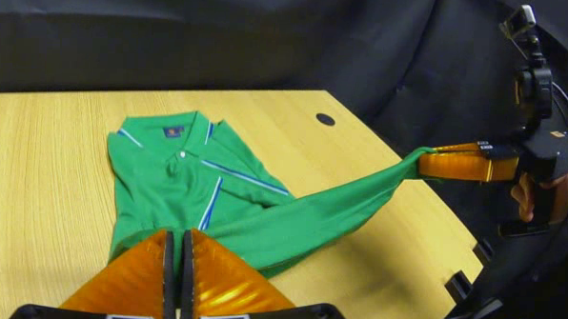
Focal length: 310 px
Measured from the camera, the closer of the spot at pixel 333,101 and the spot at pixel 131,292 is the spot at pixel 131,292.
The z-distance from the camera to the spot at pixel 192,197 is thirty-eight centimetres.
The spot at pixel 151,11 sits forty-three centimetres from the camera.
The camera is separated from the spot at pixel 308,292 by thirty-five centimetres.
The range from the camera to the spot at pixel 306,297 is thirty-four centimetres.
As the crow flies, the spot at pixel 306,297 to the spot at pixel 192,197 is twenty-one centimetres.
